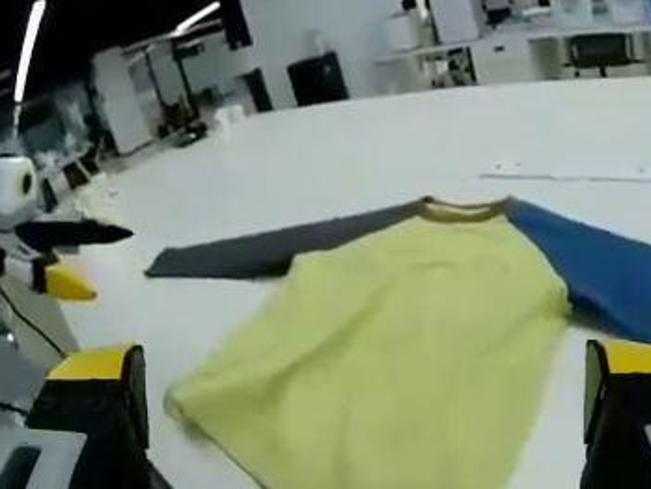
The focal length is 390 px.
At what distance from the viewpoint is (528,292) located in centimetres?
32.5

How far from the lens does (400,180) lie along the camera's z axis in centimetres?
65.3

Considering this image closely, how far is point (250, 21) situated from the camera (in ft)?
10.451

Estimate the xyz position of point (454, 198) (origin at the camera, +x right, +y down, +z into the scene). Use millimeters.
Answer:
(183, -63, 541)

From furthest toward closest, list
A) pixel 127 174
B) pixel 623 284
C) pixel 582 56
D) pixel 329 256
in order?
1. pixel 582 56
2. pixel 127 174
3. pixel 329 256
4. pixel 623 284

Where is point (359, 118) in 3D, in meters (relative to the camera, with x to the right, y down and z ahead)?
(0.096, -0.367, 1.111)

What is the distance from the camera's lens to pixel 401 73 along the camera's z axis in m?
3.176

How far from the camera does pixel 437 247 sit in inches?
17.48

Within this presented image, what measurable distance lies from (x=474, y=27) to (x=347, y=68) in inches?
42.69

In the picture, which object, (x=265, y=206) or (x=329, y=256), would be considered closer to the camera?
(x=329, y=256)

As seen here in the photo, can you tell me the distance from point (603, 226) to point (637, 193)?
0.305ft

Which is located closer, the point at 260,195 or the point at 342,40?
the point at 260,195

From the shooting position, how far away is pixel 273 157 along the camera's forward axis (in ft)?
3.375

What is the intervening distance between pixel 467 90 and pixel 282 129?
0.629 metres

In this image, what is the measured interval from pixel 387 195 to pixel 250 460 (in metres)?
0.457

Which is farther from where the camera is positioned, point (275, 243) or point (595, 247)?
point (275, 243)

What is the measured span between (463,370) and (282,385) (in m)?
0.152

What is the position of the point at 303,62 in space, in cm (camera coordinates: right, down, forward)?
(-18.8, -134.7, 273.3)

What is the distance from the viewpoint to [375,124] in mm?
1011

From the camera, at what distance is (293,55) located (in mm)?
3066

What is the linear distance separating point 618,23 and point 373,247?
2.271 metres

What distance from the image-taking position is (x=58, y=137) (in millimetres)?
5529

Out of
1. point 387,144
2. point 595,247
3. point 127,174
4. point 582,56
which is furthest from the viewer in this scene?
point 582,56
